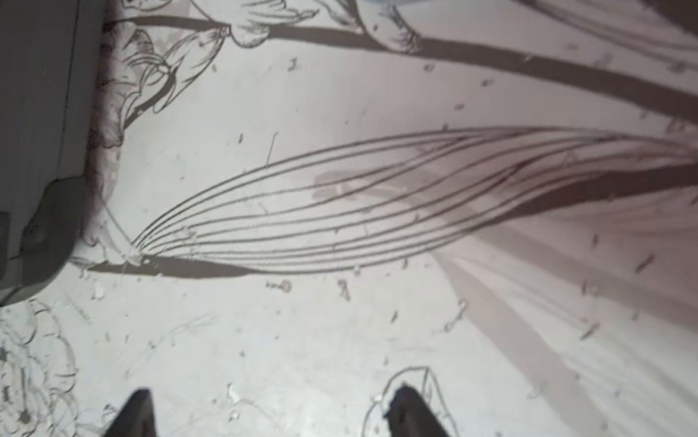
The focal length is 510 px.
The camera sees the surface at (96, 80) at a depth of 18.5 centimeters.
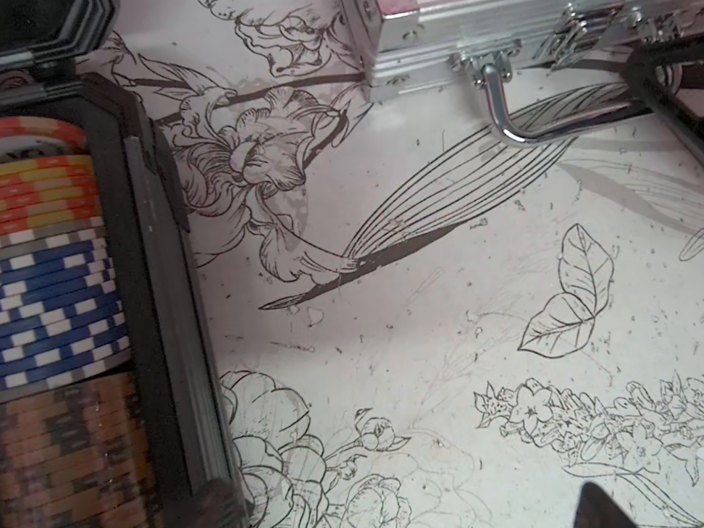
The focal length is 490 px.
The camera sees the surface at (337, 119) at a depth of 23.4 centimeters.
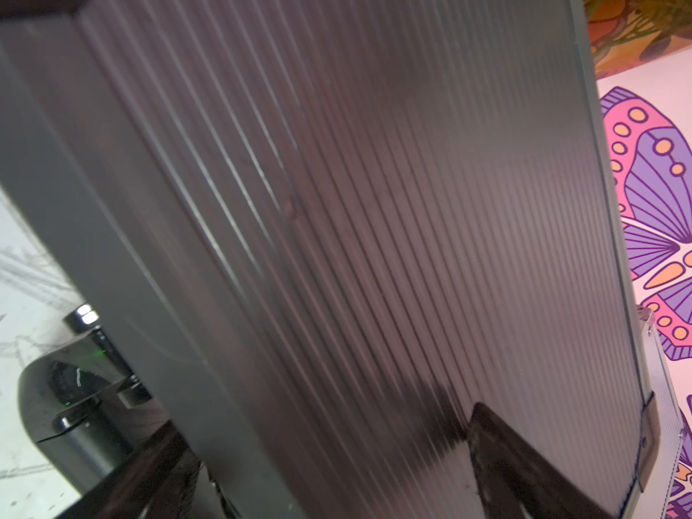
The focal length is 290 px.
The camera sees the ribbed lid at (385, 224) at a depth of 8.1 centimeters.
